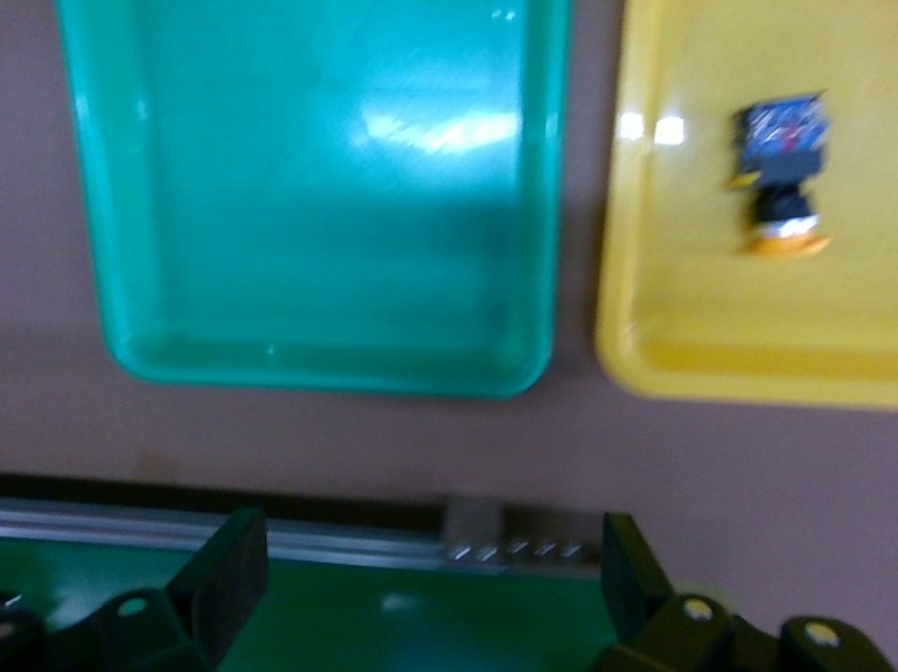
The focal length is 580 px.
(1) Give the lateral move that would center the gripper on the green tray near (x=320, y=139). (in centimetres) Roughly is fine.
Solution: Around 7 centimetres to the left.
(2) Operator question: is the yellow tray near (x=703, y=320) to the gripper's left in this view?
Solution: no
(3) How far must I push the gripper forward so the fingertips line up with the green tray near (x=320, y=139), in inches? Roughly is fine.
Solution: 7 inches forward.
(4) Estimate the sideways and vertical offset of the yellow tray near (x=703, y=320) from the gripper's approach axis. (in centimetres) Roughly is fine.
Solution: It's 14 centimetres to the right and 4 centimetres up.
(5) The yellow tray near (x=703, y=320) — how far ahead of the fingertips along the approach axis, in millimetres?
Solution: Looks like 174 millimetres.
